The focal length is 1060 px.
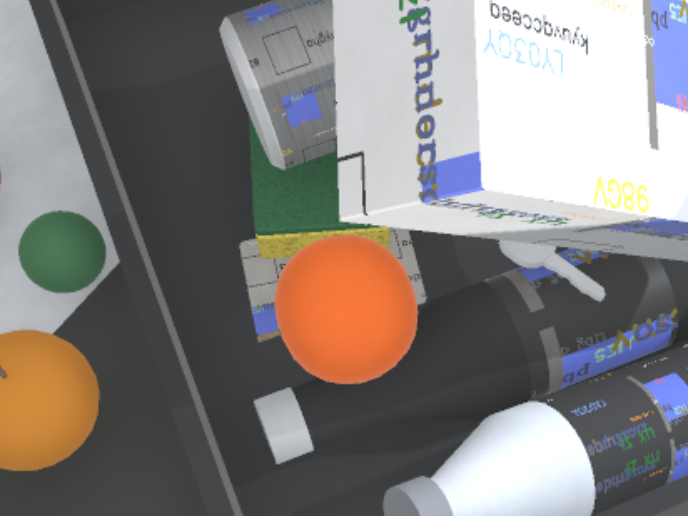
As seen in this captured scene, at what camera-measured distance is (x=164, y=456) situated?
1.646 feet

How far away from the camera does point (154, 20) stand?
0.620m

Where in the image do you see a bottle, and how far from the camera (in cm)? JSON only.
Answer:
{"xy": [516, 344], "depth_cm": 45.8}

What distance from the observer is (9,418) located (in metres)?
0.456

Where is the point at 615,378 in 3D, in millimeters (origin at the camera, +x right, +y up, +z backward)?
(114, -51, -438)

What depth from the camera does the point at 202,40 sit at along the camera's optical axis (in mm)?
613

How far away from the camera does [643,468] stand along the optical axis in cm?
41.6

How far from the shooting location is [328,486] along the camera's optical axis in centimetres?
48.9

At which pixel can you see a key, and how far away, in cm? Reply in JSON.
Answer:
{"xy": [550, 263], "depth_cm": 46.9}

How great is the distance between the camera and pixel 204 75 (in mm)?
601

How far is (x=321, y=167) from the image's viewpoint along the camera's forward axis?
53.4cm
